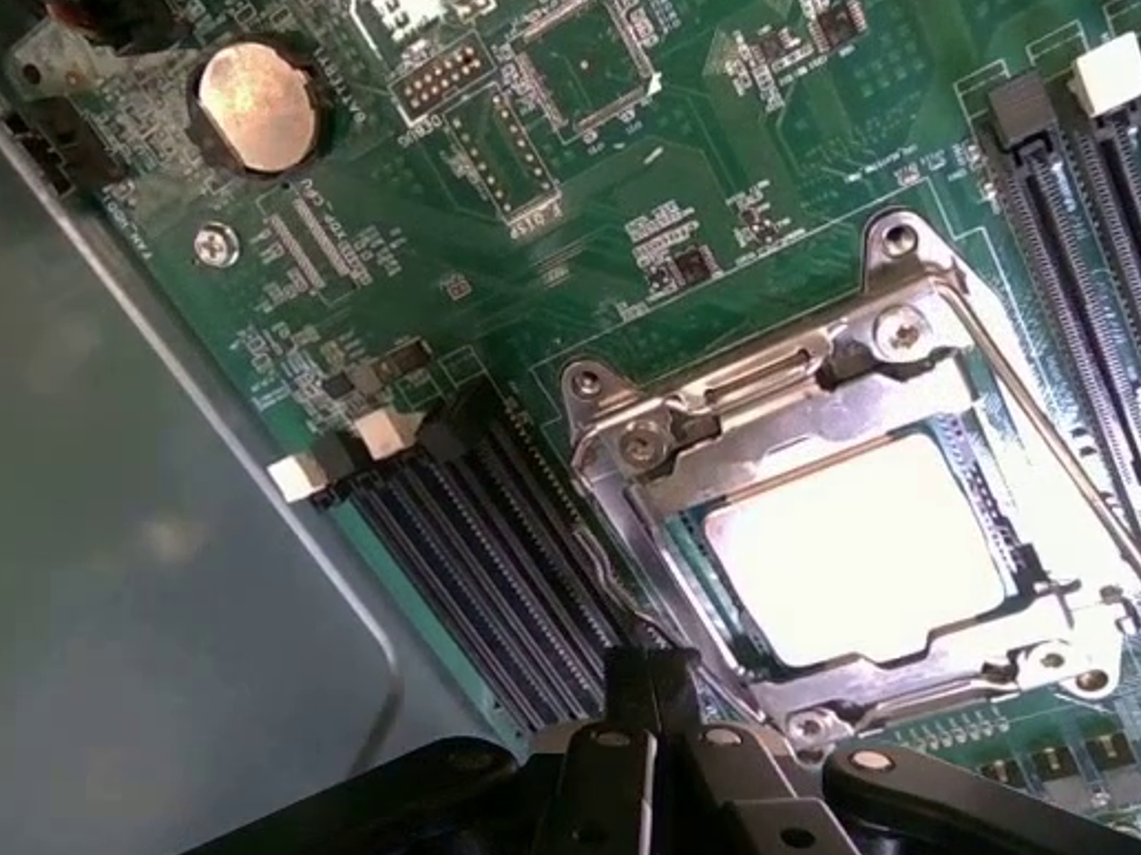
I'm curious how wide the cpu is. (in inches) Format: JSON
Answer: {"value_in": 1.7}
What depth does the camera see the cpu at? (in inches) Format: JSON
Answer: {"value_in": 5.9}
Where along the depth axis is the green motherboard, counting from the camera? (in inches) Format: JSON
Answer: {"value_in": 5.5}
